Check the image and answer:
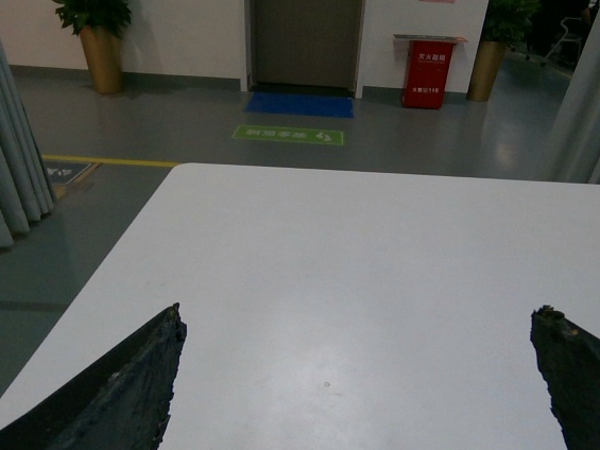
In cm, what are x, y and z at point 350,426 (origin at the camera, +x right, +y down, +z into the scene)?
(3.7, 14.5, 30.0)

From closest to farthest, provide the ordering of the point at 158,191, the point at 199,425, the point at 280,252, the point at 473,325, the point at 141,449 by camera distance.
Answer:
the point at 141,449 < the point at 199,425 < the point at 473,325 < the point at 280,252 < the point at 158,191

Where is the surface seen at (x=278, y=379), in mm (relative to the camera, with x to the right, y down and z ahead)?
(-17, 124, 337)

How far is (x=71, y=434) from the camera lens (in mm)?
62

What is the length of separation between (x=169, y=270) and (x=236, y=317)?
0.374ft

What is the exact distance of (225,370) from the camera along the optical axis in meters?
0.34

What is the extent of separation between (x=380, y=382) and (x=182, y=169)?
51.7 cm

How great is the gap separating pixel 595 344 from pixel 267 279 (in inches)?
15.47

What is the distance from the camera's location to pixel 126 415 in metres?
0.07

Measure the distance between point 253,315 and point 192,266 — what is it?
0.368 feet

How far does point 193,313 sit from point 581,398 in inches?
14.55

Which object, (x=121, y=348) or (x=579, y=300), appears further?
(x=579, y=300)

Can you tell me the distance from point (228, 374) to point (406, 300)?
0.19m

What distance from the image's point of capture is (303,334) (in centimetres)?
38.5

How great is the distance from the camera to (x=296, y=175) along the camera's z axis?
704 millimetres

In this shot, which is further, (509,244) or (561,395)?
(509,244)

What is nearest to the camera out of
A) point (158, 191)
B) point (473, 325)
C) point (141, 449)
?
point (141, 449)

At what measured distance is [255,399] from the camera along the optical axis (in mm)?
319

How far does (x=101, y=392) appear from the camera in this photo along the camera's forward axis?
0.231ft

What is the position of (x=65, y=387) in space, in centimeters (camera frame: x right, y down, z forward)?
(-4.0, 2.8, 7.2)

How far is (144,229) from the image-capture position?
0.55 m

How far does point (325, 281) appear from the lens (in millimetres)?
460

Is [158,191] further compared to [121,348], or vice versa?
[158,191]
